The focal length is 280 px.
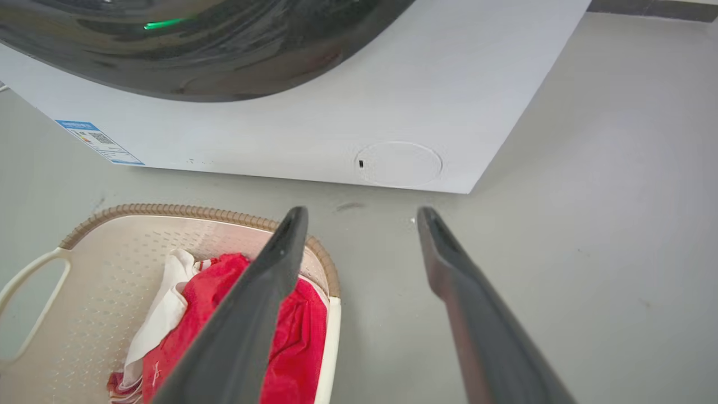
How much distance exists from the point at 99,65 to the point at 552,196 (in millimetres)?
576

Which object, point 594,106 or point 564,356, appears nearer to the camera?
point 564,356

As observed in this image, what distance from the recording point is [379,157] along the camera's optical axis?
0.362m

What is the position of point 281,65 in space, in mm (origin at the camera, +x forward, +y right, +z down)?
(211, -57, -103)

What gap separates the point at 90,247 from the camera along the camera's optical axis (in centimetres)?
29.7

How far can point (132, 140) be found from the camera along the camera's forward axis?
0.407 metres

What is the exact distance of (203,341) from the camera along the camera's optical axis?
66 millimetres

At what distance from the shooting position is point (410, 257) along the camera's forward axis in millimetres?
396

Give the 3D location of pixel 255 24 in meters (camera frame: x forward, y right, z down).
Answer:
(0.188, -0.069, -0.121)

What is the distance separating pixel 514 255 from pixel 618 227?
168mm

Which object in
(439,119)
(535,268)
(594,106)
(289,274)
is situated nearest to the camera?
(289,274)

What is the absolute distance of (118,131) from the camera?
1.277 feet

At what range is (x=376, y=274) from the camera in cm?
38.8

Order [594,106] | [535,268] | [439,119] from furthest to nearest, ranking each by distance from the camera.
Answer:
[594,106] > [535,268] > [439,119]

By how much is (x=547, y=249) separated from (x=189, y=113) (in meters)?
0.510

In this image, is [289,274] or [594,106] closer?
[289,274]

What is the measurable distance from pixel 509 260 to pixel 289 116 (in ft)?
1.138

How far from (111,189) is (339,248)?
0.441 meters

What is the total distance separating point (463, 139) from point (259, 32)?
0.752 ft

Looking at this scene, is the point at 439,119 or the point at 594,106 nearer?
the point at 439,119

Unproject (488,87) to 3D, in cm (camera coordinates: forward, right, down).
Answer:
(24.9, 12.0, -10.2)

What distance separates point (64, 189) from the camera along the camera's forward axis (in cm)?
50.6

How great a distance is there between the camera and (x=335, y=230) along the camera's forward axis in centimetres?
42.4
